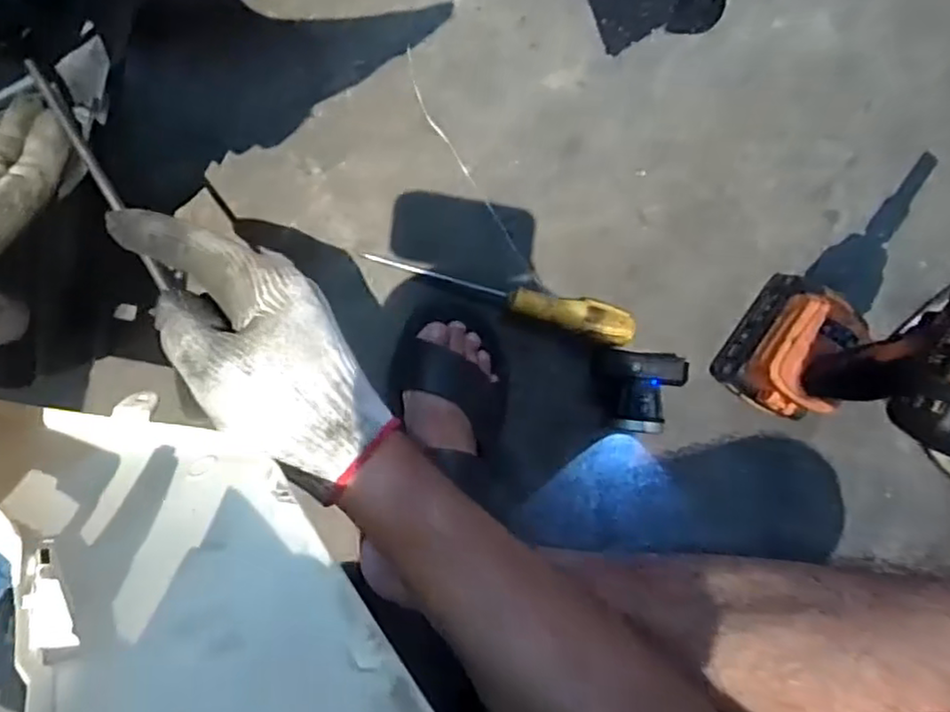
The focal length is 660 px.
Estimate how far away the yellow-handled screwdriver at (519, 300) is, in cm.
56.6
